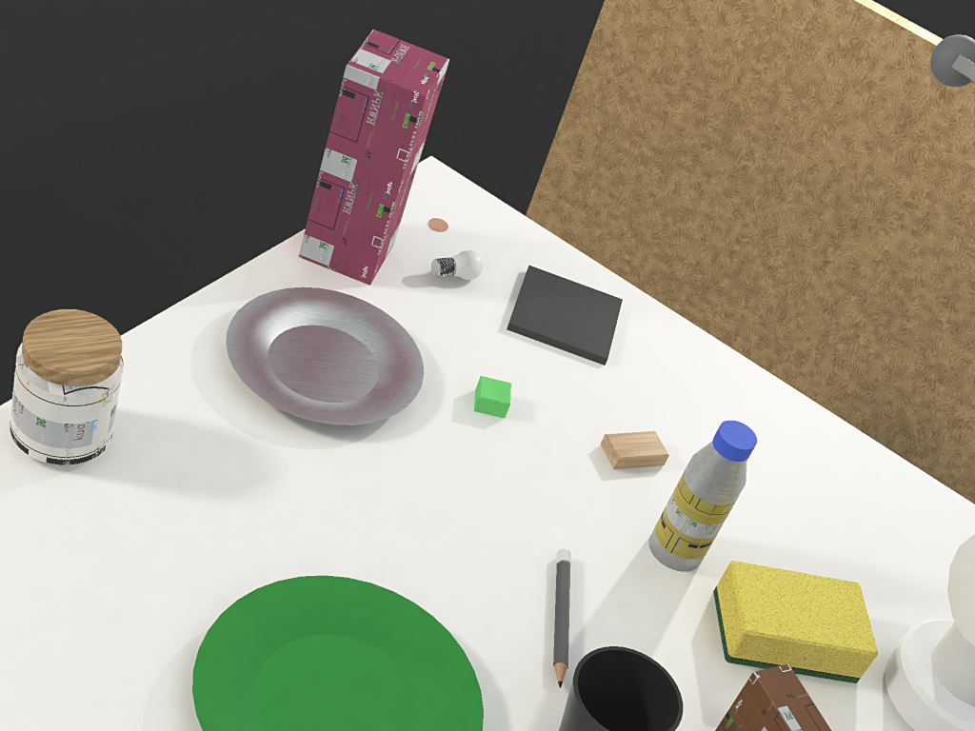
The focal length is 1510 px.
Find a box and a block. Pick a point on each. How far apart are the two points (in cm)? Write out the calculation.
Box: pixel (371, 155), depth ≈ 124.3 cm
Block: pixel (634, 449), depth ≈ 123.9 cm
Difference in the image plane ≈ 32.4 cm
Depth difference = 124.3 - 123.9 = 0.4 cm
Total distance = √(difference in the image plane² + depth difference²) = √(32.4² + 0.4²) = 32.4 cm
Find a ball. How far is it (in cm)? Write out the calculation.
Position in the image: (948, 58)
Edges: (952, 35), (952, 86)
Apparent size = 86 - 35 = 51 px
True size ≈ 3.8 cm
Distance = focal length · true size / apparent size = 1510 · 3.8 / 51 = 112.5 cm
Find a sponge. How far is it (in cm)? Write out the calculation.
Position in the image: (794, 622)
Edges: (716, 609), (872, 635)
Apparent size = √((872 - 716)² + (635 - 609)²) = 158 px
True size ≈ 11.6 cm
Distance = focal length · true size / apparent size = 1510 · 11.6 / 158 = 110.9 cm
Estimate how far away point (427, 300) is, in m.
1.331
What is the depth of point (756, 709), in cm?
99.9
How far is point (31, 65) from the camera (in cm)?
280.2
